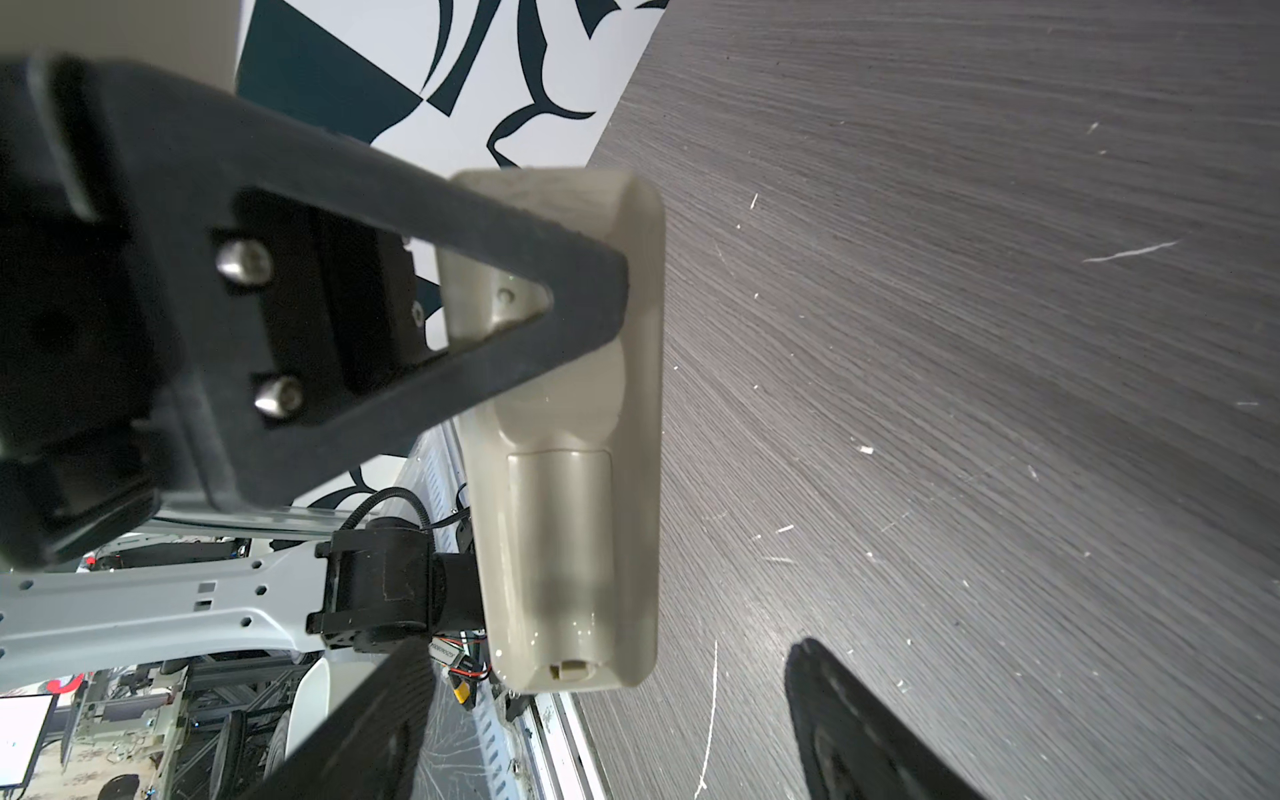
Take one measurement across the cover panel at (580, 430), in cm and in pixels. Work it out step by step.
True size ≈ 4.7 cm
Edges: (459, 431), (661, 430)
Size in pixels = √((661 − 459)² + (431 − 430)²) = 202 px
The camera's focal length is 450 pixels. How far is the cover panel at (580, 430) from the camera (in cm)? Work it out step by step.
Distance = focal length × true size / size in pixels = 450 × 4.7 / 202 = 10.5 cm
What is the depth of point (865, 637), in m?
0.208
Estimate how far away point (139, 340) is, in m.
0.071
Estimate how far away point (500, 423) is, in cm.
9.9
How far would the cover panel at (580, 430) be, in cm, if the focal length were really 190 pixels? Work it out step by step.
Distance = focal length × true size / size in pixels = 190 × 4.7 / 202 = 4.4 cm
